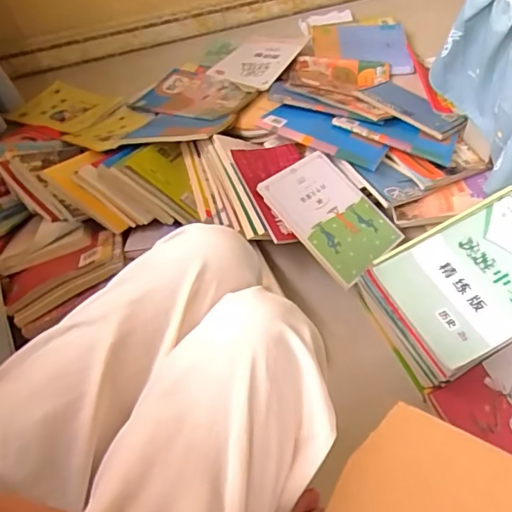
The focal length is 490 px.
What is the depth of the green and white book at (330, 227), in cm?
88.7
